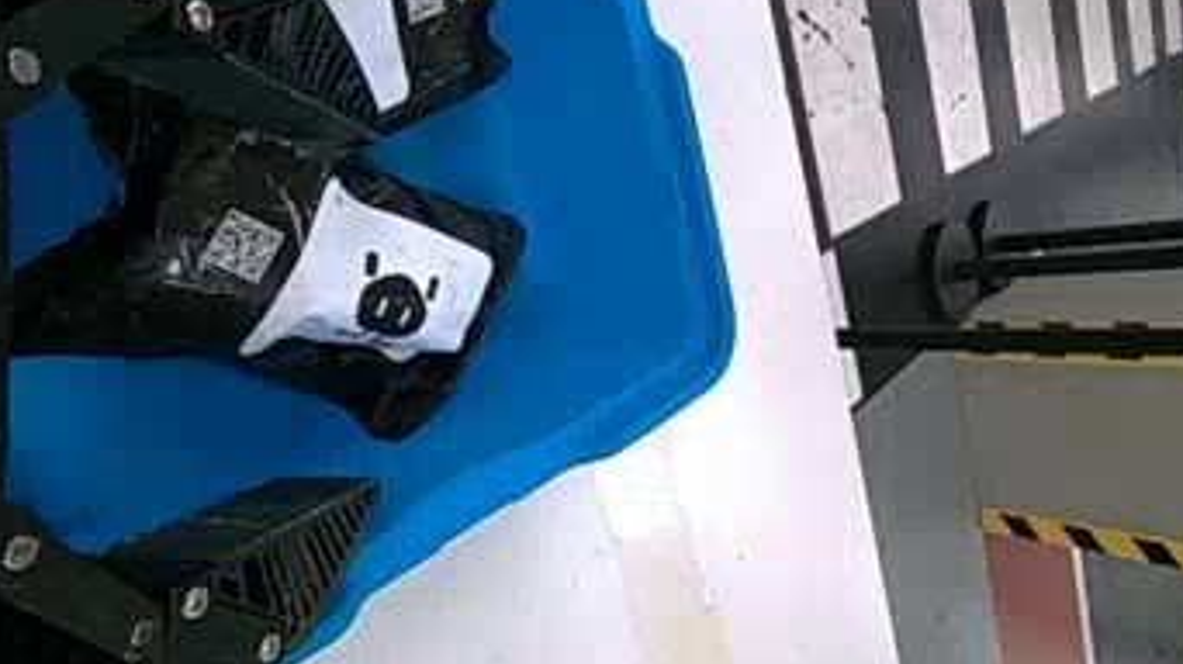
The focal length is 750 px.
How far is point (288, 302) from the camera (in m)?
0.183
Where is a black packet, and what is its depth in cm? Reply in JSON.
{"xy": [160, 285], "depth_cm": 16.4}
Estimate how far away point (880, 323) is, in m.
2.069
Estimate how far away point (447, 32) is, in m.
0.239
